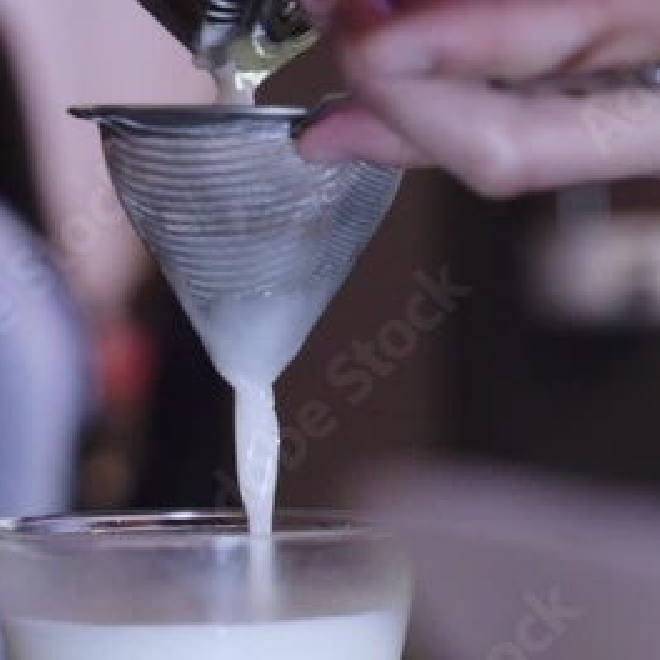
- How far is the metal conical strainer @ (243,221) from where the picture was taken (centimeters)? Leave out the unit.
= 58.1
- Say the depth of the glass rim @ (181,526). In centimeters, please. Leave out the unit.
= 56.0
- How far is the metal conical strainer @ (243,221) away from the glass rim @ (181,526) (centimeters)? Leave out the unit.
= 7.1
